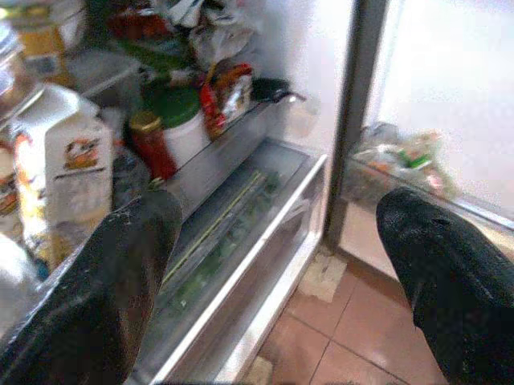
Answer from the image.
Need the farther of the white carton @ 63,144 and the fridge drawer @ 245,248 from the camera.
The fridge drawer is farther.

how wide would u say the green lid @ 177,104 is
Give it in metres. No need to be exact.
I'd put it at 0.08 m.

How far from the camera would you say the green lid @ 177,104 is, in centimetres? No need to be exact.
46 cm.

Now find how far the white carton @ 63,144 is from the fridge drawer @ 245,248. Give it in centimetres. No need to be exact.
I get 30 cm.

